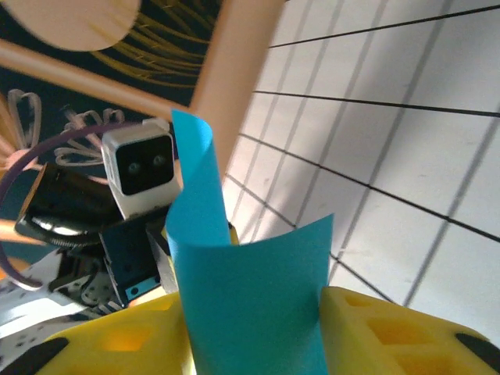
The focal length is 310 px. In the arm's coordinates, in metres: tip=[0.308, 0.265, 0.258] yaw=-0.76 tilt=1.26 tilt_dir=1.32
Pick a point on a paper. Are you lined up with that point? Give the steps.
Paper: at (241, 289)
Where the gripper would land, going straight down: right of the picture
Offset right in the picture ≈ 0.017 m, ignoring height (the point only appears left of the landing spot because of the viewpoint)
Offset up in the picture ≈ 0.000 m
Picture right, in the arm's axes = (cos(yaw), sin(yaw)) = (cos(-0.76), sin(-0.76)) = (0.725, -0.689)
Picture up, in the arm's axes = (-sin(yaw), cos(yaw)) = (0.689, 0.725)
Move = offset right × picture right + offset up × picture up = 0.017 × (0.725, -0.689) + 0.000 × (0.689, 0.725) = (0.012, -0.012) m
New position = tip + move = (0.308, 0.265) + (0.012, -0.012) = (0.320, 0.253) m
Length of the move = √(0.012² + (-0.012)²) = 0.017 m
Lined up (within 0.02 m)? 0.017 < 0.02, so yes
